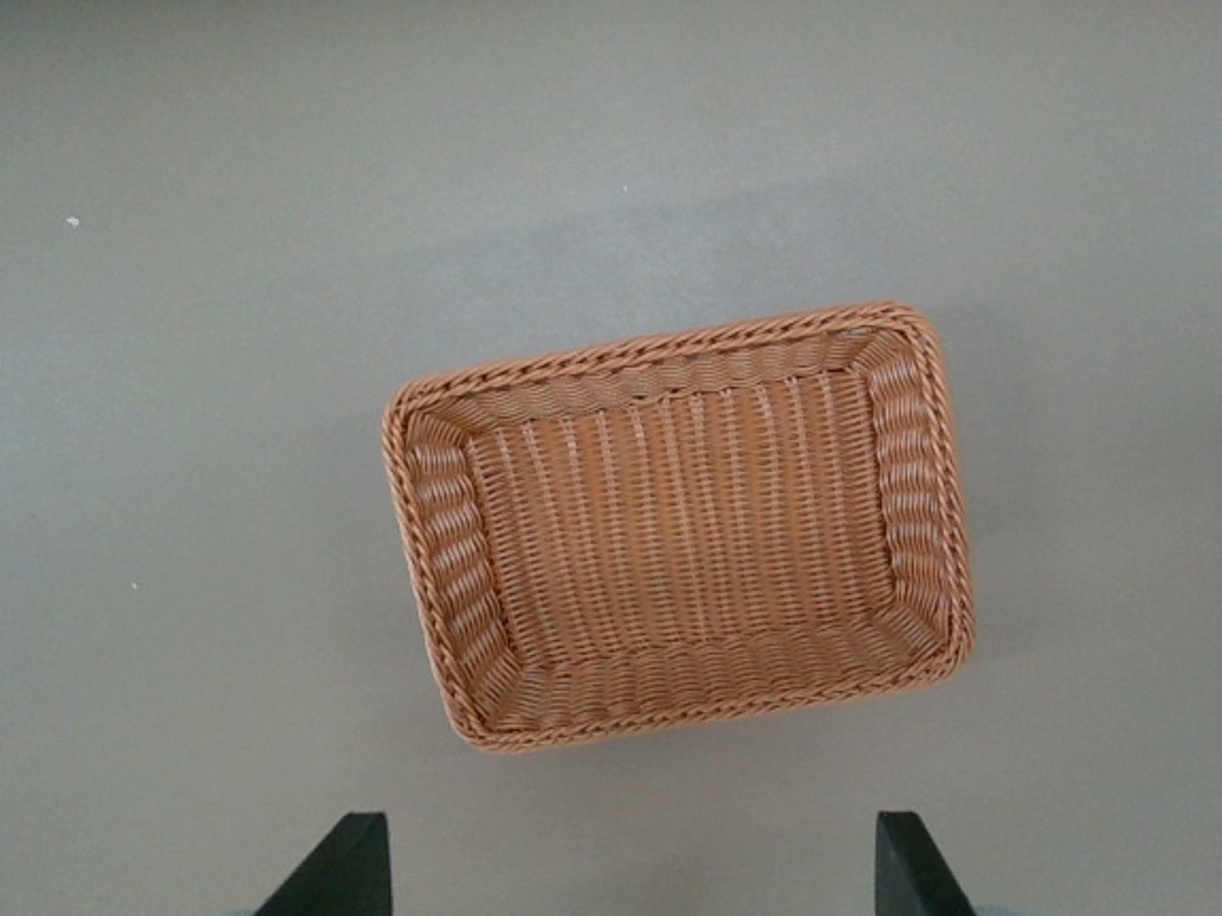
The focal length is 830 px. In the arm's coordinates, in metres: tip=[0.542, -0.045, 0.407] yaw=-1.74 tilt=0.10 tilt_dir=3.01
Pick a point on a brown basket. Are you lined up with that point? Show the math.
Brown basket: pixel (681, 530)
Going straight down, the gripper lands at: (669, 499)
Offset right in the picture ≈ 0.007 m
Offset up in the picture ≈ -0.021 m
Picture right, in the arm's axes = (cos(yaw), sin(yaw)) = (cos(-1.74), sin(-1.74)) = (-0.168, -0.986)
Picture up, in the arm's axes = (-sin(yaw), cos(yaw)) = (0.986, -0.168)
Move = offset right × picture right + offset up × picture up = 0.007 × (-0.168, -0.986) + (-0.021) × (0.986, -0.168) = (-0.022, -0.003) m
Goal = tip + move = (0.542, -0.045) + (-0.022, -0.003) = (0.520, -0.048) m
Length of the move = √((-0.022)² + (-0.003)²) = 0.022 m
Lined up (within 0.02 m)? 0.022 ≥ 0.02, so no
